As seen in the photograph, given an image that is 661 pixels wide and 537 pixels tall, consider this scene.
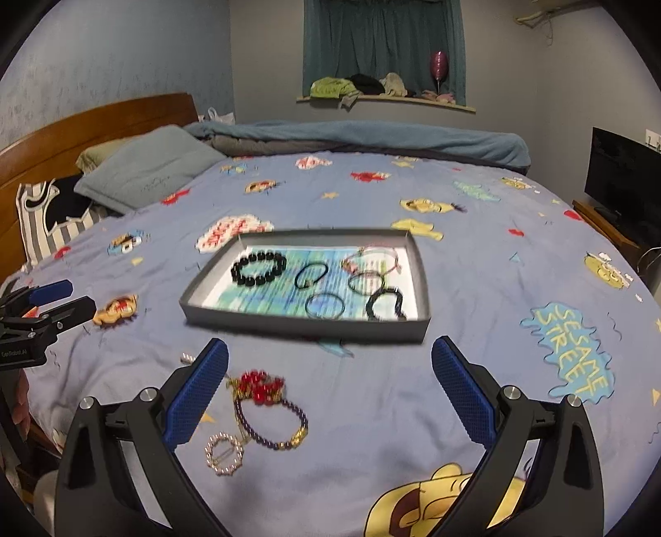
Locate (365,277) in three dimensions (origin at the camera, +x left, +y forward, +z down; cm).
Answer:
(-5.2, 34.4, 1.0)

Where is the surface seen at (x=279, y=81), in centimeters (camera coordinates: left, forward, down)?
(44.7, 184.4, -175.4)

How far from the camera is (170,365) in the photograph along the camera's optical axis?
0.765 feet

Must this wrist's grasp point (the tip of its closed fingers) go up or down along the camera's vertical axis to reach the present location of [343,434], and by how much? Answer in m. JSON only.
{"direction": "down", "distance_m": 0.093}

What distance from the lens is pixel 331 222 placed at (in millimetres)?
499

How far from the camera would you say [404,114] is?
1.859 meters

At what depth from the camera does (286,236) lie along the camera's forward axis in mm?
417

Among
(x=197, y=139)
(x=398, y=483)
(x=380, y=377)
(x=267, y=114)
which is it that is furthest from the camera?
(x=267, y=114)

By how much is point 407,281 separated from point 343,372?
159mm

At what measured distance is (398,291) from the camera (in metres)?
0.308

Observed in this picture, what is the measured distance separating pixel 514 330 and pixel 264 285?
13.15 inches

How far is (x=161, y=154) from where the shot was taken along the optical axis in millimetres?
858

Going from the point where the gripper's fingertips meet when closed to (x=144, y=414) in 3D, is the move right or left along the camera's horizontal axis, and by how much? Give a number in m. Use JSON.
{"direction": "left", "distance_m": 0.054}

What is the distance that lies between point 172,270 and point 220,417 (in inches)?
11.82

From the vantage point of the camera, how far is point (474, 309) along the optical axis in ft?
0.892

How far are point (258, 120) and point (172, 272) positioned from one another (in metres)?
2.295

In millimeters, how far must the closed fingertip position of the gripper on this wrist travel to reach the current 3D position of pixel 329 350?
127

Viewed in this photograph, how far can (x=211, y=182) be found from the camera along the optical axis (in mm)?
810

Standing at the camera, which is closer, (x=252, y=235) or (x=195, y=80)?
(x=252, y=235)

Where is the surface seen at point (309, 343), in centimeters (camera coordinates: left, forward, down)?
(1.9, 25.8, 7.6)

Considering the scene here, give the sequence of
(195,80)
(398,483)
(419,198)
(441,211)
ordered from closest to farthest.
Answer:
(398,483) → (441,211) → (419,198) → (195,80)

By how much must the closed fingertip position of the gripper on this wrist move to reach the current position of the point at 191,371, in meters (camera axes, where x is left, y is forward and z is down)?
(0.051, -0.052, 0.000)

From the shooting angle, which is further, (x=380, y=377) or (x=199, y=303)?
(x=199, y=303)

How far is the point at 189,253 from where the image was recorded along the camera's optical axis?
0.434 meters

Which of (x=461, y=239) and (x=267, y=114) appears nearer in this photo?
(x=461, y=239)

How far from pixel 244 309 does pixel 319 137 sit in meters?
1.027

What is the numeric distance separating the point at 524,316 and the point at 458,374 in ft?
0.863
